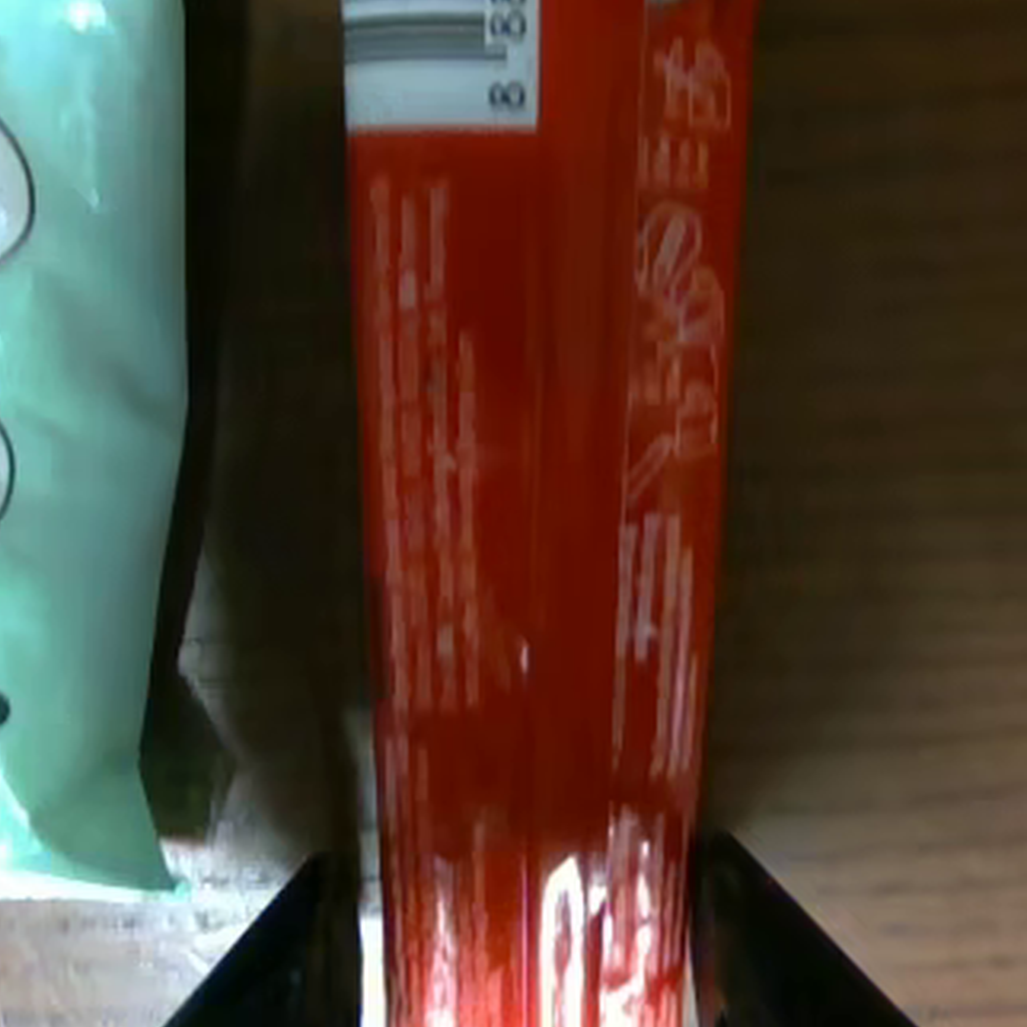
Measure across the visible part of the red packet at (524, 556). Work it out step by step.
True size ≈ 2.7 cm
Opposite edges: (368, 556), (716, 556)
Size in pixels = 716 − 368 = 348 px
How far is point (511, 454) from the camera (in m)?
0.077
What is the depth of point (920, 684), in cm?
9.6
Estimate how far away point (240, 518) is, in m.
0.089
